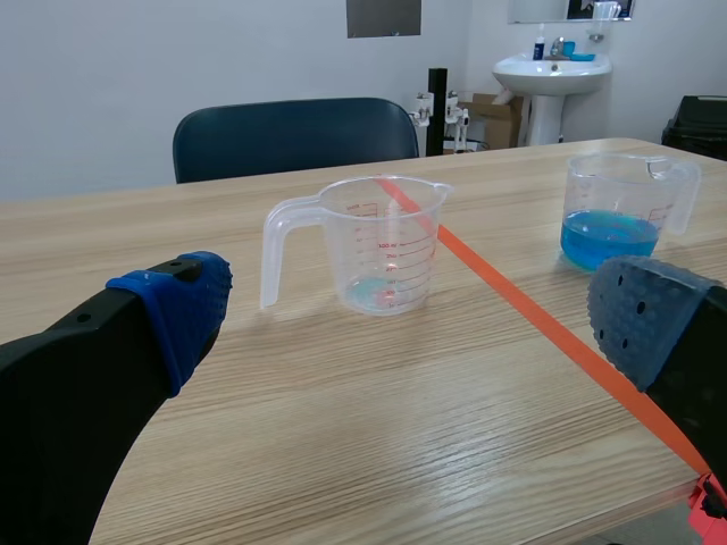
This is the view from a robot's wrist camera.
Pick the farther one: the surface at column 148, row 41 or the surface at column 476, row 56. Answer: the surface at column 476, row 56
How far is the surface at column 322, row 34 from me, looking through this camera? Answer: roughly 2.02 meters
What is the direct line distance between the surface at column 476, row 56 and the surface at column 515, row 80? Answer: roughly 0.35 meters
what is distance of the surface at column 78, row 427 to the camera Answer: roughly 0.07 meters
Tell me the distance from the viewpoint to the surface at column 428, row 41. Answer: roughly 2.23 meters
